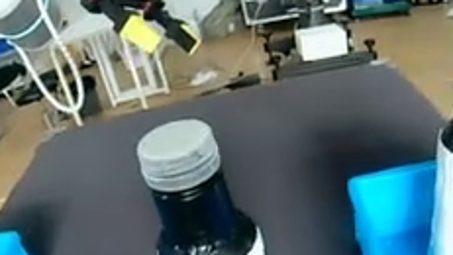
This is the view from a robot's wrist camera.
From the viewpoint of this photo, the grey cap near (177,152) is 0.19 m away.
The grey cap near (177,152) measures 0.04 m across.
